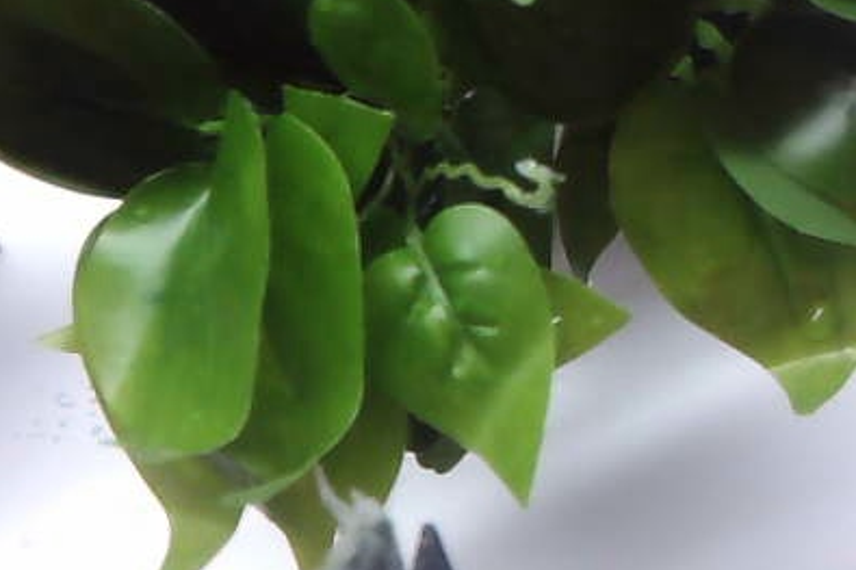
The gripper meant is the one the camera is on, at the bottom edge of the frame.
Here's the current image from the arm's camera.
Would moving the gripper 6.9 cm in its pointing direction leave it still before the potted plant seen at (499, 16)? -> Yes
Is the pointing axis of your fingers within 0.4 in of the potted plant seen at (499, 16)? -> No
